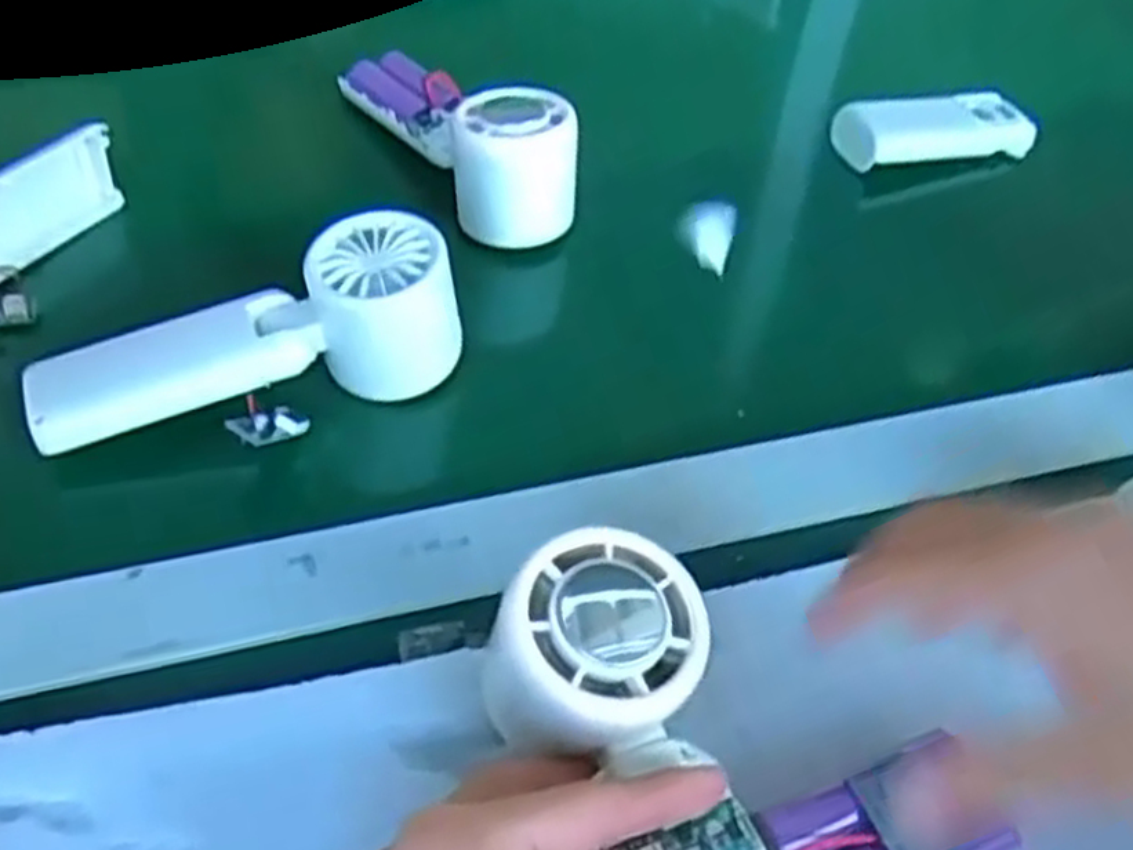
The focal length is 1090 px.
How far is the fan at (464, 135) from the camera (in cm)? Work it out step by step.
Endpoints: (337, 85), (578, 150)
Actual size: about 12.2 cm
Size in the image = sqrt((578 - 337)^2 + (150 - 85)^2) = 250 px
Depth = focal length * actual size / size in the image = 1090 * 12.2 / 250 = 53.2 cm
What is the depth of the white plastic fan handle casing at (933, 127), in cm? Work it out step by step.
Endpoints: (829, 141), (1035, 123)
Actual size: about 10.8 cm
Size in the image = sqrt((1035 - 829)^2 + (141 - 123)^2) = 207 px
Depth = focal length * actual size / size in the image = 1090 * 10.8 / 207 = 56.9 cm
